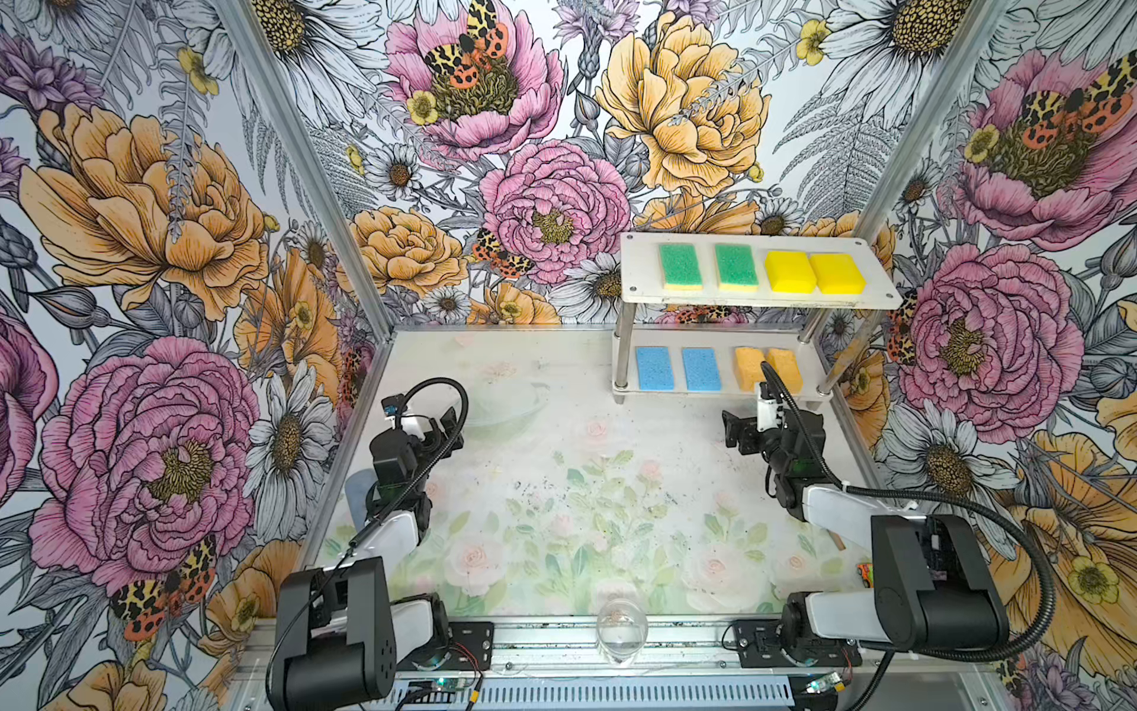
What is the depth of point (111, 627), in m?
0.540
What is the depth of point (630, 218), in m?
1.042
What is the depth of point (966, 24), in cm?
75.4
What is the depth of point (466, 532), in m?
0.877
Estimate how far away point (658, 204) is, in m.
1.019
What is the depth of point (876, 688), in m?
0.690
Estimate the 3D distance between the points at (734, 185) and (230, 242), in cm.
96.0
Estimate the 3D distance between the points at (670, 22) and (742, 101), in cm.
20.0
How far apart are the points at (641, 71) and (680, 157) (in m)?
0.179
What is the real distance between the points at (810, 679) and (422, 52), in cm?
125.4
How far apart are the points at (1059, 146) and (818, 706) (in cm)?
90.0
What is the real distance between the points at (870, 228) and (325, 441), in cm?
131.8
